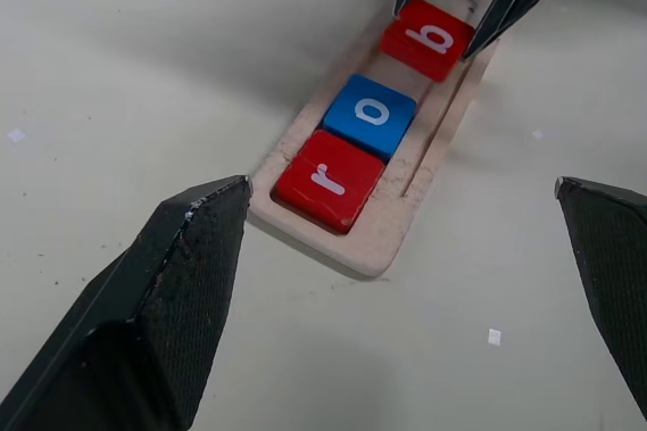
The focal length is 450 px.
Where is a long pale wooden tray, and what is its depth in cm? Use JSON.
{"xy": [367, 249], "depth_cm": 16.1}
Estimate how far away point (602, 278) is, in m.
0.085
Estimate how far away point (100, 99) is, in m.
0.179
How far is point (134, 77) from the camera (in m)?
0.187
